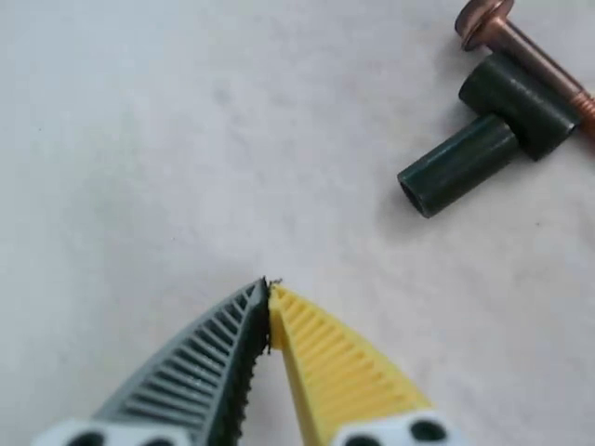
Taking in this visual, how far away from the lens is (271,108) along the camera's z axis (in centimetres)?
18.3

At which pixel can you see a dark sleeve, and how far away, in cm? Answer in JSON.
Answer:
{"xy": [521, 93], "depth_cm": 14.2}

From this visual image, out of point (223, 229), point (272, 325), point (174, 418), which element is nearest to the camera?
point (174, 418)

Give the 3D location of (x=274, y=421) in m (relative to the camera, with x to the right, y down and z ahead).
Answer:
(-0.009, 0.072, 0.154)

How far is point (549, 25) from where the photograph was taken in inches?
6.08

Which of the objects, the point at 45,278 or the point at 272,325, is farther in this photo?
the point at 45,278

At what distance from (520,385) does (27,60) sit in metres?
0.279

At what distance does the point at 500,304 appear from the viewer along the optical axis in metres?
0.141

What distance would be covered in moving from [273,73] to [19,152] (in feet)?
0.468

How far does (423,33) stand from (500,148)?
6.1 centimetres

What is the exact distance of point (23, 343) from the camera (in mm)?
196

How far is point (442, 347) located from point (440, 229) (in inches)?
1.62

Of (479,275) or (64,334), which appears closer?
(479,275)

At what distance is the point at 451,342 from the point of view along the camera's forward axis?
5.64 inches

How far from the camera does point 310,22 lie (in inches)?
7.21

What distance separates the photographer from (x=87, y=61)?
217 mm

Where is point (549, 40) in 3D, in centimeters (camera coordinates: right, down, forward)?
(9.2, -6.8, 15.4)

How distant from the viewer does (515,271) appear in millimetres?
143
